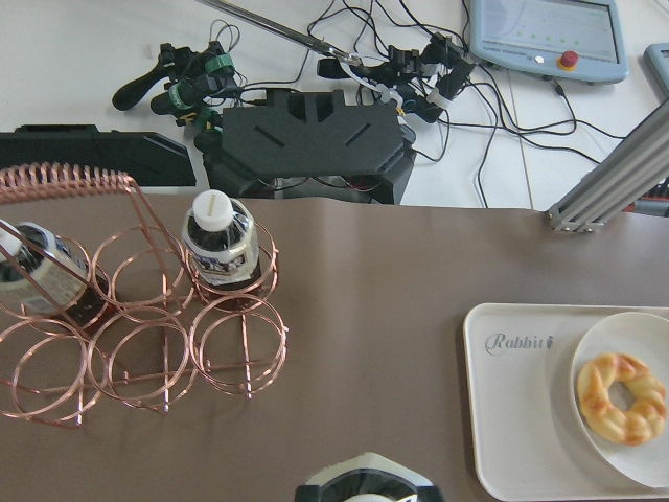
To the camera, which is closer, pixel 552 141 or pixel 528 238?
pixel 528 238

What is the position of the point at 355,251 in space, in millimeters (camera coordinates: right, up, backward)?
(27, 3, -635)

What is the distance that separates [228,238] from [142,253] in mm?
235

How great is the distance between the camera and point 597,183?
57.5 cm

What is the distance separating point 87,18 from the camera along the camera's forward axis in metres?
0.969

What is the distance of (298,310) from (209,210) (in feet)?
0.692

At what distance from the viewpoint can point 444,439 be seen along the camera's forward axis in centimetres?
54.3

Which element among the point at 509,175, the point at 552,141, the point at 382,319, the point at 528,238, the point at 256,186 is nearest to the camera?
the point at 382,319

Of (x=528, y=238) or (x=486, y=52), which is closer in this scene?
(x=528, y=238)

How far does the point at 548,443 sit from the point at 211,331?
413 millimetres

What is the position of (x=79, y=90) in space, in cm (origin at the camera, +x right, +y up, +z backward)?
(-46.8, 30.0, -89.1)

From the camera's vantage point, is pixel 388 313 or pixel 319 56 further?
pixel 319 56

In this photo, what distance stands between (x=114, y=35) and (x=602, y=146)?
966 millimetres

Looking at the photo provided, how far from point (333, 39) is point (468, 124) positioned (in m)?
0.329

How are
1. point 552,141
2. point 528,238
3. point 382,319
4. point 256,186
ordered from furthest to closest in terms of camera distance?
point 552,141, point 256,186, point 528,238, point 382,319

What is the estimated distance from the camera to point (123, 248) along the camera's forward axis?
62.9 cm

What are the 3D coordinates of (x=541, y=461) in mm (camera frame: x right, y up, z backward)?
(229, -230, -538)

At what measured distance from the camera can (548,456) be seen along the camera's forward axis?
539 mm

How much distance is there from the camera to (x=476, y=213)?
676mm

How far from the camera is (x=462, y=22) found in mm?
1032

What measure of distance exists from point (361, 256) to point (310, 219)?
0.283 feet

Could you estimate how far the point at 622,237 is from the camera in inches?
26.25

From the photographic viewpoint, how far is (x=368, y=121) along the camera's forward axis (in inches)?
30.42
